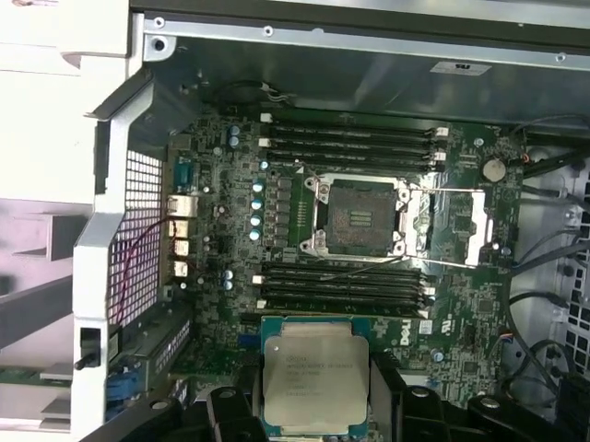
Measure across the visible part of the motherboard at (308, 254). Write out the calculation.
Actual span ≈ 30.4 cm
Endpoints: (171, 250), (511, 261)
Span in pixels = √((511 − 171)² + (261 − 250)²) = 340 px
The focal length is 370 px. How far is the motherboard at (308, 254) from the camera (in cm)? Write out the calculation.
Distance from the camera = focal length × actual span / span in pixels = 370 × 30.4 / 340 = 33.1 cm
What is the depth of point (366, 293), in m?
0.328
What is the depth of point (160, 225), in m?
0.286
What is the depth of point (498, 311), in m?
0.335
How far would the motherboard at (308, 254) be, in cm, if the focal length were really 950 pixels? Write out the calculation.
Distance from the camera = focal length × actual span / span in pixels = 950 × 30.4 / 340 = 84.9 cm
